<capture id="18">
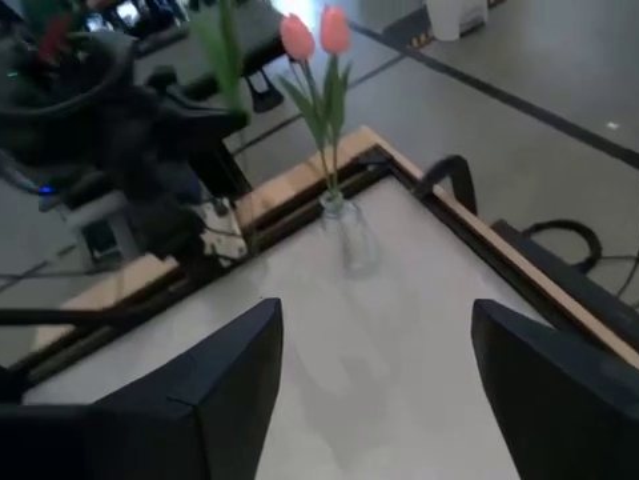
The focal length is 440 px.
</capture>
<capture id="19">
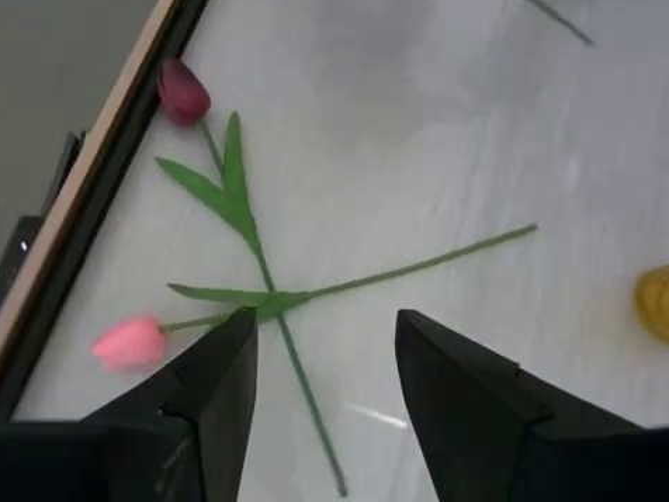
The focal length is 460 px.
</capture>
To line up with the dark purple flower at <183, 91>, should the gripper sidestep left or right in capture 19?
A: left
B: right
A
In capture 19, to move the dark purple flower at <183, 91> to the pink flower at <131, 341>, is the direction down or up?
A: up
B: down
B
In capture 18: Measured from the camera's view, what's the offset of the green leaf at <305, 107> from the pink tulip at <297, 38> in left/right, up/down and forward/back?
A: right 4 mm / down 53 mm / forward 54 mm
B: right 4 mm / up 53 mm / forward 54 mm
A
